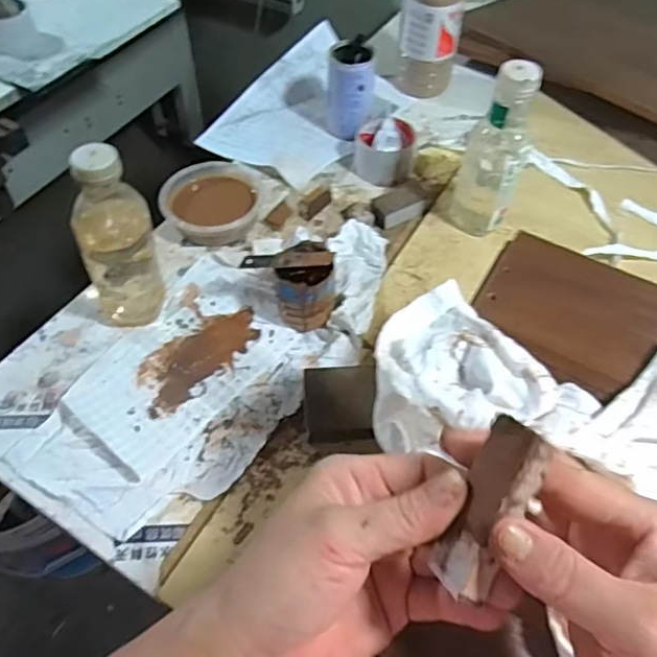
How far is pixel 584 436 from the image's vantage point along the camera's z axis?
0.327m

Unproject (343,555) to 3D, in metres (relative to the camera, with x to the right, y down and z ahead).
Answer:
(0.006, 0.088, 0.232)

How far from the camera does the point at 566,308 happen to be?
43.8 cm

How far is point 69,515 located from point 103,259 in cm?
24.1

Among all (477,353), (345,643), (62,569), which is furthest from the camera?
(62,569)

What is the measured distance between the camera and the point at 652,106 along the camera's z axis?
86.0 cm

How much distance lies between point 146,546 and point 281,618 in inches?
13.15

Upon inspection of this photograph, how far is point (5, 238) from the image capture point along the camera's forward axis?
5.588 ft

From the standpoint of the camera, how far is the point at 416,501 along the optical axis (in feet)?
0.793

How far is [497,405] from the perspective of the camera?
0.359m

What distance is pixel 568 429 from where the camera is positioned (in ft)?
1.069

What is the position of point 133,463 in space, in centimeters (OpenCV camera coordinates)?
(-18.5, 12.7, 56.2)

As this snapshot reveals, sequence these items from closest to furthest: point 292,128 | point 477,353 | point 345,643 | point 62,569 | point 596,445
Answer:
point 345,643
point 596,445
point 477,353
point 292,128
point 62,569

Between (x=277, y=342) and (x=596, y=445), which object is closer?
(x=596, y=445)

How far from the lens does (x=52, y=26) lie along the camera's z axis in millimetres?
996

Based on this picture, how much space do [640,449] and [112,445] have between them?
45.0 centimetres

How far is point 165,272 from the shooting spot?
2.340 ft

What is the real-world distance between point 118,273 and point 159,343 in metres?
0.092

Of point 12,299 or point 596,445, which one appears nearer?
point 596,445

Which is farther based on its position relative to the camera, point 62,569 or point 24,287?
point 24,287

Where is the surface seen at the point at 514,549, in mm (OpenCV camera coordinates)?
(66, 79, 214)

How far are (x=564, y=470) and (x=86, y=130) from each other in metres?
1.682

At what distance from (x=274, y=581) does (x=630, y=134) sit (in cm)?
86.9
